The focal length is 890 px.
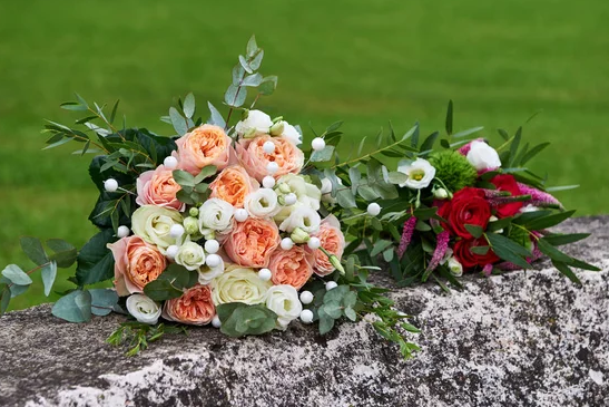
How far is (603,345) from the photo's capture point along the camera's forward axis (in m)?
2.84

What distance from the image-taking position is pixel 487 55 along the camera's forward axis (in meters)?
16.7

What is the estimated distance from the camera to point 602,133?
1141 cm

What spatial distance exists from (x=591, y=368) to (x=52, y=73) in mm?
12367

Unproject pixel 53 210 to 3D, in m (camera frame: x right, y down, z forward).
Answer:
(-2.11, 0.06, 7.47)

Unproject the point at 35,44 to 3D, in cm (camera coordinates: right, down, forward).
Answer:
(-482, -285, 1587)

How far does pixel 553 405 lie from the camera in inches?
105

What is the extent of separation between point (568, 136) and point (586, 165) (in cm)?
160

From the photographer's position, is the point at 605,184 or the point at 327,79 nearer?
the point at 605,184

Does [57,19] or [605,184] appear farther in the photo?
[57,19]

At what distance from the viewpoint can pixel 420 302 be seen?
2.63 metres

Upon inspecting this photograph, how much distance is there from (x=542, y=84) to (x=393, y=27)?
16.4 feet

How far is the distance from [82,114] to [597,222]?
30.1 ft

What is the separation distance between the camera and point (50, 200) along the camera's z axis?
7.87 m

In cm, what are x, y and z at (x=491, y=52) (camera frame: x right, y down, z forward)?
(354, -284, 1679)

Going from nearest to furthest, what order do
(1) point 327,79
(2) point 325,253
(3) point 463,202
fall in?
(2) point 325,253
(3) point 463,202
(1) point 327,79

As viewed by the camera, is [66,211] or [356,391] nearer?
[356,391]

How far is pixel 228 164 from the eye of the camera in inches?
94.1

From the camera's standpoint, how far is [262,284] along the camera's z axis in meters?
2.32

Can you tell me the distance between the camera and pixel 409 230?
2776mm

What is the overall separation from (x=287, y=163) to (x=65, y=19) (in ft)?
53.8

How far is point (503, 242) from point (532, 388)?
0.45 metres

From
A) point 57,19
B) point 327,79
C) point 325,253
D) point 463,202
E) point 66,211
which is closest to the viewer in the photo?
point 325,253
